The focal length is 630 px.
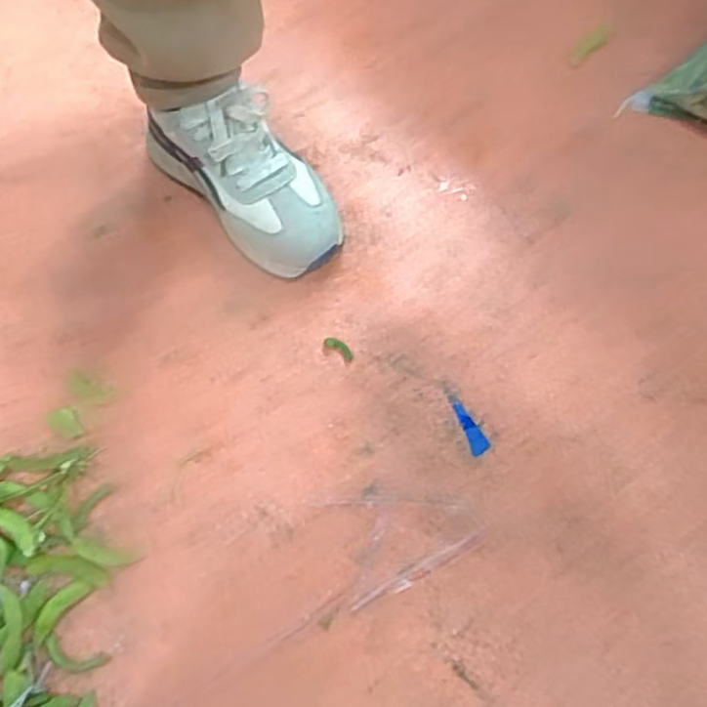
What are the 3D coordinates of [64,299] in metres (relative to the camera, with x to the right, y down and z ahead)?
(-0.257, -0.048, 0.560)

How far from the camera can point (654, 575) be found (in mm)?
438

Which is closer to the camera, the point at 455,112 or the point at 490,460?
the point at 490,460

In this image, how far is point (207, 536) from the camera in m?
0.46

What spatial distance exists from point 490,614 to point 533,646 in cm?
3.3

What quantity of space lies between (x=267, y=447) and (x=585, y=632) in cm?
26.1

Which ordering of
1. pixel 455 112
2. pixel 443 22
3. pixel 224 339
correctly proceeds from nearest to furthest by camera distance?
pixel 224 339, pixel 455 112, pixel 443 22

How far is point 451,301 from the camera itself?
553 mm

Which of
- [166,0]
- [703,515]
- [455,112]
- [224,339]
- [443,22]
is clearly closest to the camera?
[166,0]

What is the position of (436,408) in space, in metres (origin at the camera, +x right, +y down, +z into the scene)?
(0.067, 0.044, 0.502)

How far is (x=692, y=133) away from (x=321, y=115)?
38.3 cm

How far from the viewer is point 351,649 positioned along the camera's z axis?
422 millimetres

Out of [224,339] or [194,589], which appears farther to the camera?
[224,339]

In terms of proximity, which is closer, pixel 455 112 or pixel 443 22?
pixel 455 112

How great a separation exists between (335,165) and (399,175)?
0.214 ft

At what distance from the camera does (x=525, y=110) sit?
0.67 meters

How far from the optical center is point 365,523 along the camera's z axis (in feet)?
1.51

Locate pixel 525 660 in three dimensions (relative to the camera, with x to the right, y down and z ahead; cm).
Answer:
(11.4, 20.3, 41.5)

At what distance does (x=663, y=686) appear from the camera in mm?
409

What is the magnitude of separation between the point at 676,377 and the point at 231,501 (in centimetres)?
37.5

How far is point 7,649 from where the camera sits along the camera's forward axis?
417 millimetres

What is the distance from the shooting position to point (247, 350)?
0.53 metres

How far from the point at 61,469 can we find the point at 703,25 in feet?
3.04
